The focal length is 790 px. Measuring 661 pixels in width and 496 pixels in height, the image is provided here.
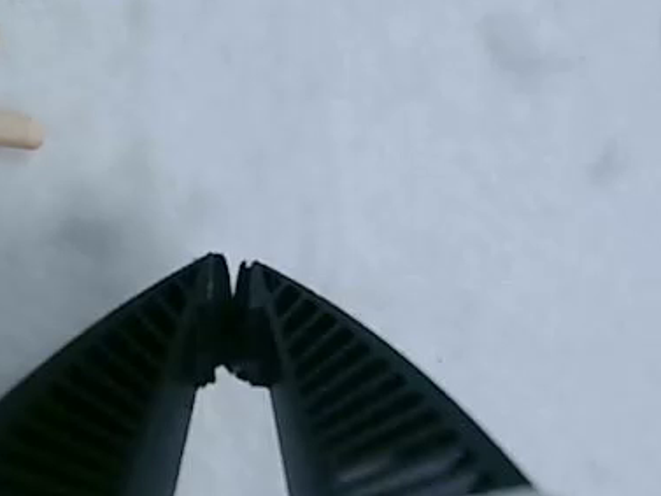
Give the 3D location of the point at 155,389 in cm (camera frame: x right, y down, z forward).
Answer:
(-2.3, 1.8, 10.2)

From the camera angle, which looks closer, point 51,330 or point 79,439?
point 79,439

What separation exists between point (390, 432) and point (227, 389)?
0.216 feet

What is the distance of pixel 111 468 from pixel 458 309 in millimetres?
100

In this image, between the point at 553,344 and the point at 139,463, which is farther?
the point at 553,344

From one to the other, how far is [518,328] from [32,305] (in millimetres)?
103

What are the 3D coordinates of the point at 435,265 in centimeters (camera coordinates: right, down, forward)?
(2.3, 0.4, 17.3)

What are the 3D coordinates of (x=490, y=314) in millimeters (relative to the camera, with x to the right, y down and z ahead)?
(35, 15, 178)

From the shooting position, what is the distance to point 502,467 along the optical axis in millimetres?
91

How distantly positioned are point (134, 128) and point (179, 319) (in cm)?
4.9

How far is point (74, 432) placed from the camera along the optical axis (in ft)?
0.310

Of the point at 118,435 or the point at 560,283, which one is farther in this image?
the point at 560,283

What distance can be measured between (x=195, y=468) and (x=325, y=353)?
0.190 ft

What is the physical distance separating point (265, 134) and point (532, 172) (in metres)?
0.064

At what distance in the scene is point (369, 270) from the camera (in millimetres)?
166

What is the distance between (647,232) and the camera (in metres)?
0.194

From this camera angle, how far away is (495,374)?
0.178 m

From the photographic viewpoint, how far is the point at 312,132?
162 millimetres

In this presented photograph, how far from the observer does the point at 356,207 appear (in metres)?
0.165

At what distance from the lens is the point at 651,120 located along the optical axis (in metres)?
0.192

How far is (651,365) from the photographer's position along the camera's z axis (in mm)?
194
